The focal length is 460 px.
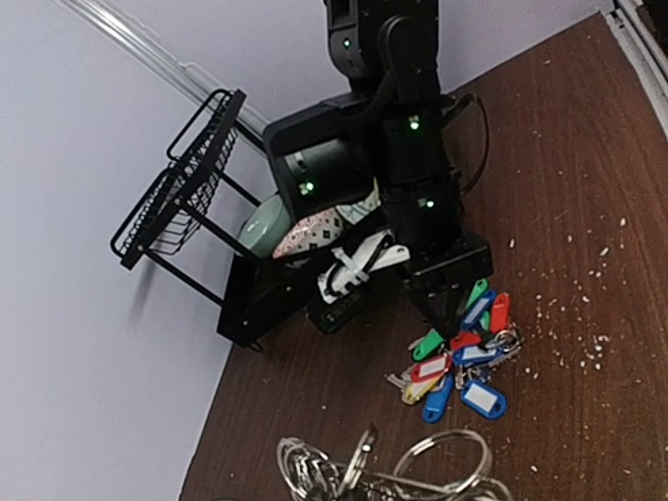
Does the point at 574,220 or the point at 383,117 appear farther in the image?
the point at 574,220

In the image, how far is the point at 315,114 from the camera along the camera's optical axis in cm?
28.7

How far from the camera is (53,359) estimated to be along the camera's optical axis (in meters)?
0.564

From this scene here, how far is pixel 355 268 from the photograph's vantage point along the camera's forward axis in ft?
1.116

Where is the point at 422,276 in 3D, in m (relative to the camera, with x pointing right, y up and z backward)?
(0.063, -0.018, -0.317)

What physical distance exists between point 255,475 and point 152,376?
10.01 inches

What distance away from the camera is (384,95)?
27.9 centimetres

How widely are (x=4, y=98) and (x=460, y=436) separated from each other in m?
0.829

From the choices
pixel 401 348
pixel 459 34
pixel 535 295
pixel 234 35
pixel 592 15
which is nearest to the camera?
pixel 535 295

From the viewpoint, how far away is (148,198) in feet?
2.265

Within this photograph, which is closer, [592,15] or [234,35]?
[592,15]

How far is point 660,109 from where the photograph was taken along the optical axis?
1.203 feet

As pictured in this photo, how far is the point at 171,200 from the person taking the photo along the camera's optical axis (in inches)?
19.98

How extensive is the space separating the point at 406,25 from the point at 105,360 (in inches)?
24.14

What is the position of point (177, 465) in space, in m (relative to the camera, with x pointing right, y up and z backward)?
(-0.247, -0.334, -0.632)

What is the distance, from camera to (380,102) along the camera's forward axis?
282mm

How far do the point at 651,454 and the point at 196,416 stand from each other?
2.117 ft

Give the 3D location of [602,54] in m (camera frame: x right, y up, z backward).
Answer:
(0.341, 0.253, -0.479)

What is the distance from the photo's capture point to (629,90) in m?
0.414

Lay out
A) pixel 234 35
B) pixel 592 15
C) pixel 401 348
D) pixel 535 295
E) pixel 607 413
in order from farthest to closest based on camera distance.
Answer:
1. pixel 234 35
2. pixel 592 15
3. pixel 401 348
4. pixel 535 295
5. pixel 607 413

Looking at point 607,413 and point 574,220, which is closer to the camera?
point 607,413

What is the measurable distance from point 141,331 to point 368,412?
0.414m

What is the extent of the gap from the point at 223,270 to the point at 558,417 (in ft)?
2.112
